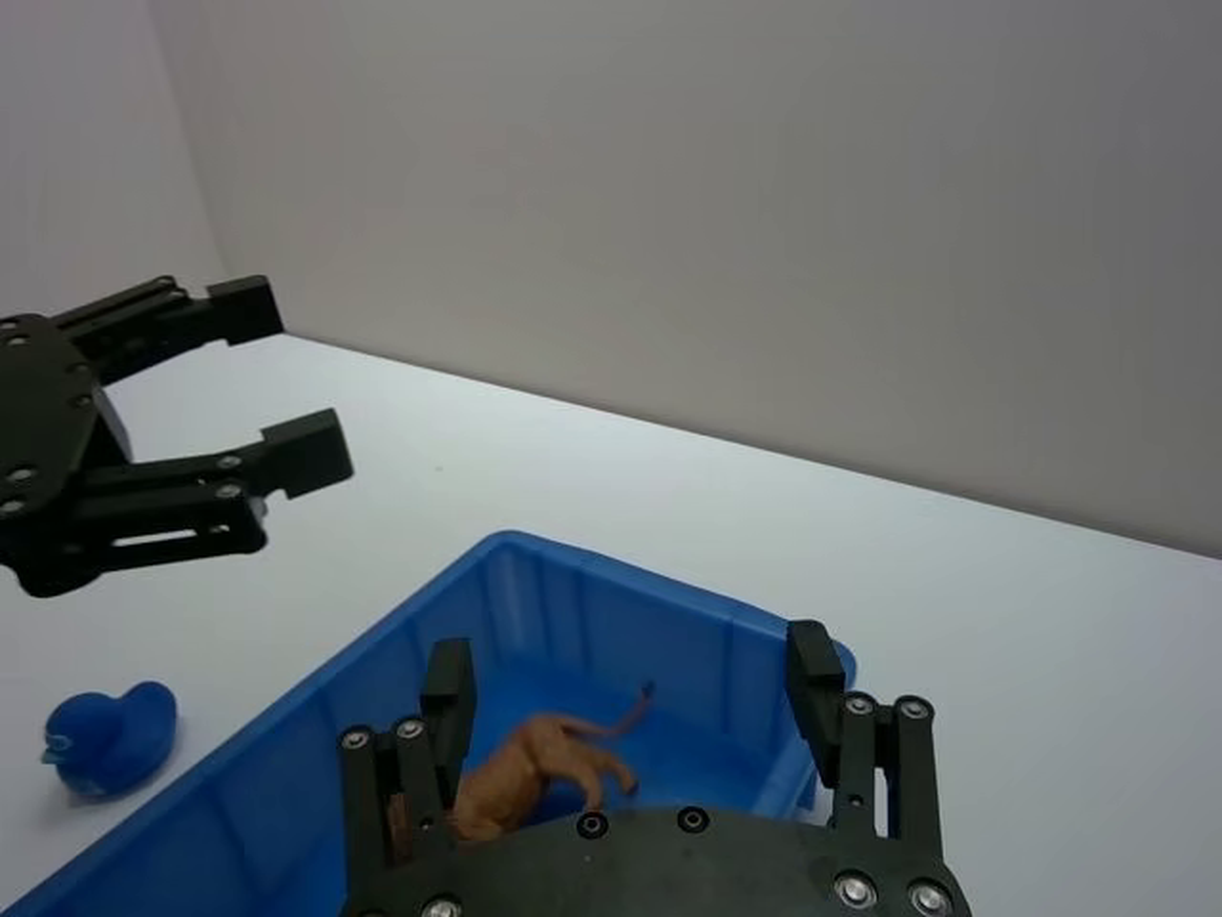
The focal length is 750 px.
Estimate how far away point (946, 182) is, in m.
0.427
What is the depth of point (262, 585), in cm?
46.3
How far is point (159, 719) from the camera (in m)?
0.342
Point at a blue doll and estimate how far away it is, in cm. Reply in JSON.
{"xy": [107, 736], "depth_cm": 32.1}
